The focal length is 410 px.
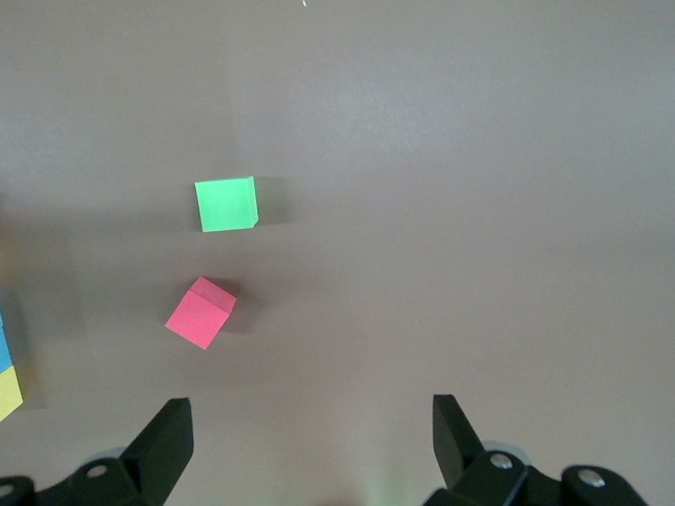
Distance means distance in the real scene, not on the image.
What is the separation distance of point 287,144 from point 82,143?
0.259m

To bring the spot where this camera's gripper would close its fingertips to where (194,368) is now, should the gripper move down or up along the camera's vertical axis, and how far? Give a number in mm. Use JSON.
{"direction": "down", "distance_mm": 108}

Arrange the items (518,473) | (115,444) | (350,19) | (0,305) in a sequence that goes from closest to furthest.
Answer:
(518,473) < (350,19) < (0,305) < (115,444)

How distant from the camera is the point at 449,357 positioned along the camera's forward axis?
2.051 feet

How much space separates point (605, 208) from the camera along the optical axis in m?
0.586

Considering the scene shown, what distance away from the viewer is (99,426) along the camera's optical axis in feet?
2.002

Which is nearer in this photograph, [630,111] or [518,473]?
[518,473]

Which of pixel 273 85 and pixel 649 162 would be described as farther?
pixel 649 162

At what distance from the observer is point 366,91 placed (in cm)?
52.5

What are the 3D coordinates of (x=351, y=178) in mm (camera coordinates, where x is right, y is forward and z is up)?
(16, 550, 103)

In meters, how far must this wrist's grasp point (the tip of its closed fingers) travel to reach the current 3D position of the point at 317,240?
0.412

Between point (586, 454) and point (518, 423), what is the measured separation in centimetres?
14.7

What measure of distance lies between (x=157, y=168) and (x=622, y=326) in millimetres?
725

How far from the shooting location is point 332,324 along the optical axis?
598 millimetres

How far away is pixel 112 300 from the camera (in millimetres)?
566

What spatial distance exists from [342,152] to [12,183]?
42.8cm

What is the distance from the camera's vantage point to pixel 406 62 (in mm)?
521

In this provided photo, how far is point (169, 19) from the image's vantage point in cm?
48.9

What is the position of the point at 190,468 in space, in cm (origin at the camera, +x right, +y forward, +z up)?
(-23.6, 63.9, -33.8)

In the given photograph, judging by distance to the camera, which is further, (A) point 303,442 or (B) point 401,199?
(A) point 303,442

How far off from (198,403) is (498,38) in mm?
660

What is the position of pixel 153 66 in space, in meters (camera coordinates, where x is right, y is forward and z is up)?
(-0.231, 0.500, 0.232)

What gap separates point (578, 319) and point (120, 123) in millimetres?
708

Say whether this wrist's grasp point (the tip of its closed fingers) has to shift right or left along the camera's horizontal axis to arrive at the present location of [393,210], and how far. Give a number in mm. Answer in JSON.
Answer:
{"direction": "right", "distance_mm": 85}

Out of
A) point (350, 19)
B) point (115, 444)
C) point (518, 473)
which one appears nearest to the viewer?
point (518, 473)

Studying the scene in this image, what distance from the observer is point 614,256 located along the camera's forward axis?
1.984ft

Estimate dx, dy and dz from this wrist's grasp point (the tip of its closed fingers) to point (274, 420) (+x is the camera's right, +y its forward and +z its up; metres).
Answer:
(-0.090, 0.465, -0.196)
